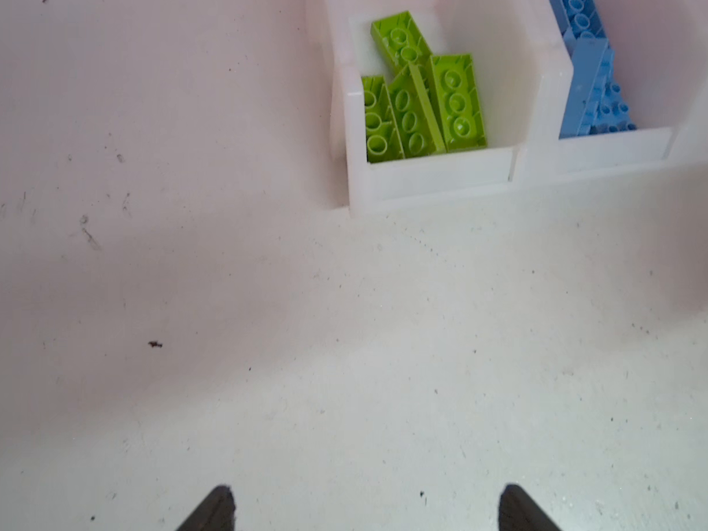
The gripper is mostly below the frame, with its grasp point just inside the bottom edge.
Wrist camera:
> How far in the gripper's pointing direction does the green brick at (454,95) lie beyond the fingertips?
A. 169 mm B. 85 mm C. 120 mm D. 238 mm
D
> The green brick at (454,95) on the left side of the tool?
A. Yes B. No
B
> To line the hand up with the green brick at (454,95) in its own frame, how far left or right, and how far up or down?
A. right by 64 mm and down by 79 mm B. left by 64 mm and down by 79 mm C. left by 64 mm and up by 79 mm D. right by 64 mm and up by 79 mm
D
